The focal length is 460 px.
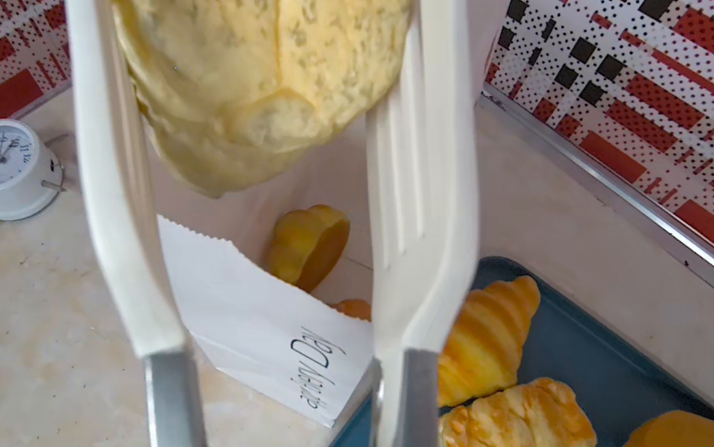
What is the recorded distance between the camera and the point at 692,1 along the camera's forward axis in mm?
422

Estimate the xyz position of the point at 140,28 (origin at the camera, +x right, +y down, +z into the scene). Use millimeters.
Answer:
(-43, -36, 90)

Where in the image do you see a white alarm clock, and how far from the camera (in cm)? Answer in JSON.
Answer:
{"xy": [1, 168], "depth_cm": 41.1}

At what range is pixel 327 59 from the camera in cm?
10.4

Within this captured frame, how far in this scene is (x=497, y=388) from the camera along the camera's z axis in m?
0.366

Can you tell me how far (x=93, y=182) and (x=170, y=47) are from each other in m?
0.040

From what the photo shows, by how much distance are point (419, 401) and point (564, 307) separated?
0.401 metres

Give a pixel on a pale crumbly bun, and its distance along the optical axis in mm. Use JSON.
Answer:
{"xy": [252, 9], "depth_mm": 98}

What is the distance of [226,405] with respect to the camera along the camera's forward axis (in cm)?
37.0

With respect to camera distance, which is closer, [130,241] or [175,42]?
[130,241]

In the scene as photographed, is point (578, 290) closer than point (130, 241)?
No

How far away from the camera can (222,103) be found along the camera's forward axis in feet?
0.327

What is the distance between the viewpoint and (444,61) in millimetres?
93

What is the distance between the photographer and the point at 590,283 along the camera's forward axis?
0.460 m

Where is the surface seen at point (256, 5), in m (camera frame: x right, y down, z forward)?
(-0.022, -0.042, 0.098)

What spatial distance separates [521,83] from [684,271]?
0.823ft

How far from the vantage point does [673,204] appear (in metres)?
0.533

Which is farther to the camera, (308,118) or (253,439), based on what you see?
(253,439)
